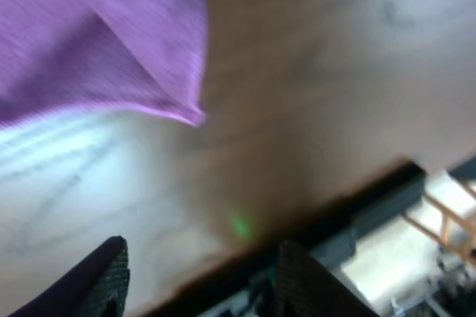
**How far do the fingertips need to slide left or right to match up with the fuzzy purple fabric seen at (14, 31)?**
90 mm left

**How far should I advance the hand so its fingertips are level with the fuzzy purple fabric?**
About 100 mm

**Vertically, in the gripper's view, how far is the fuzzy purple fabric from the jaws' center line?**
48 mm up

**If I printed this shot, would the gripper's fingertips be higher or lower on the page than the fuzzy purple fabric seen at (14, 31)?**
Lower

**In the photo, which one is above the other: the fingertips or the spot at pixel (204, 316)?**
The fingertips

